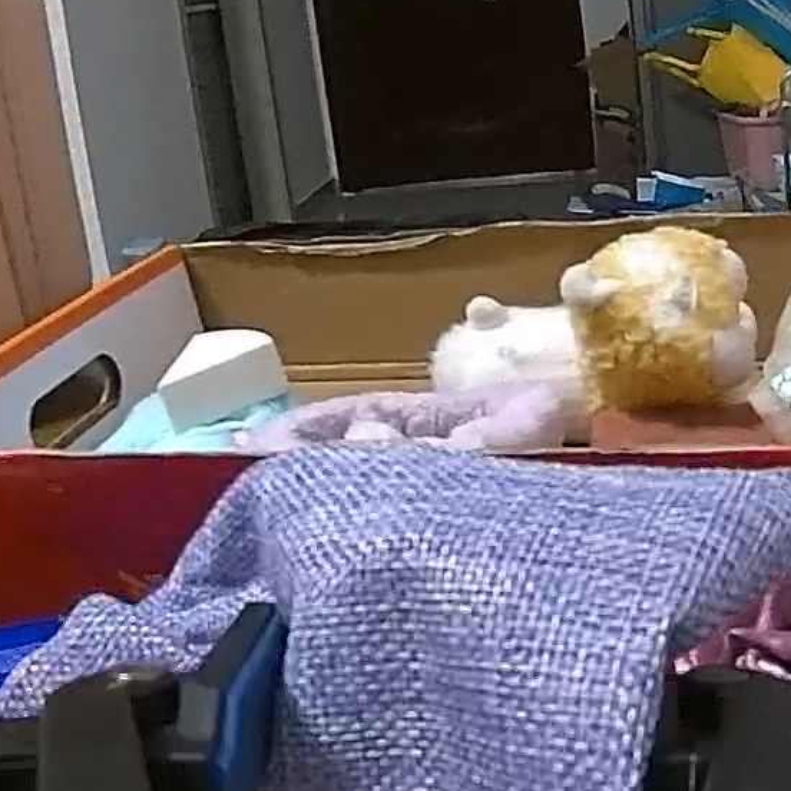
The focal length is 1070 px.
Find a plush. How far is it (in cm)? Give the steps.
Location: (668, 334)
Edge pixels: (643, 231), (677, 405)
Span in the image = √((677 − 643)² + (405 − 231)²) = 177 px
Real span ≈ 5.4 cm
Distance from the camera = focal length × real span ÷ span in the image = 1070 × 5.4 ÷ 177 = 32.6 cm
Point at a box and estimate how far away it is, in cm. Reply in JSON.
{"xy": [7, 522], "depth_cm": 28.4}
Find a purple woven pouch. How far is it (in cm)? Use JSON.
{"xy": [493, 626], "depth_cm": 11.0}
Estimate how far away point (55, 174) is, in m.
0.54
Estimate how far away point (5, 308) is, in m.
0.49
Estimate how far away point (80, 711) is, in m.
0.09
